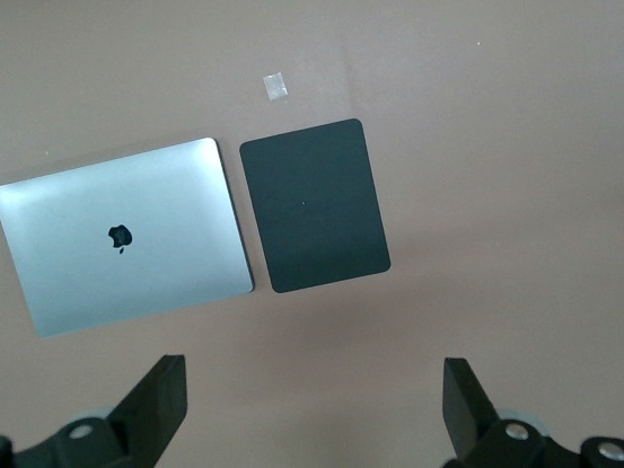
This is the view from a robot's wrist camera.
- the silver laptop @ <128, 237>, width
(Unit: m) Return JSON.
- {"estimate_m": 0.210}
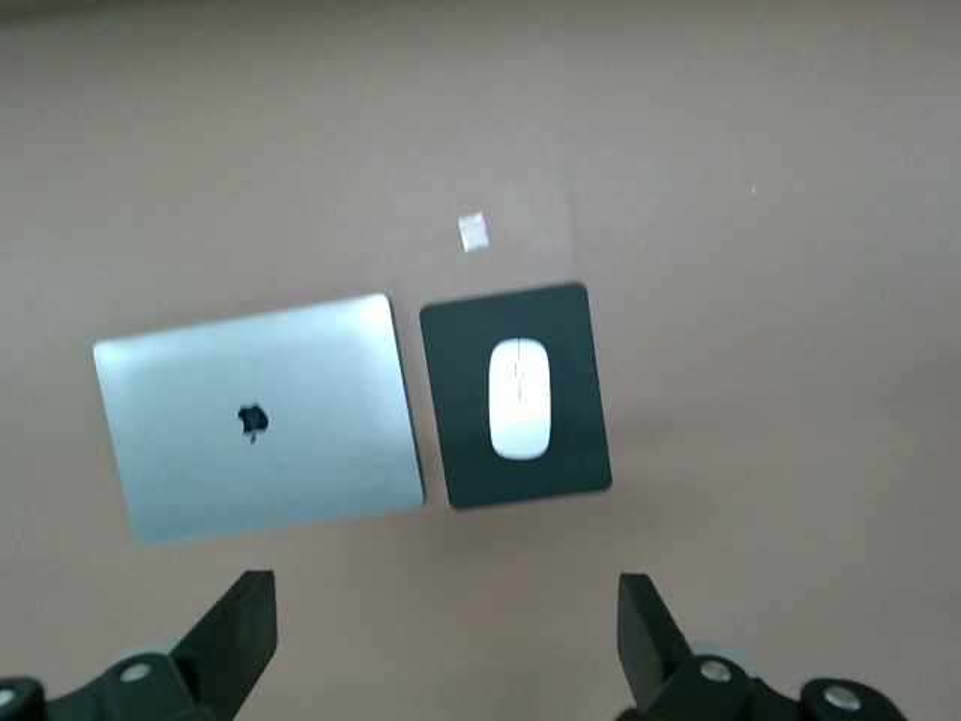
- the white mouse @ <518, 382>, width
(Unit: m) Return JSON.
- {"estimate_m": 0.057}
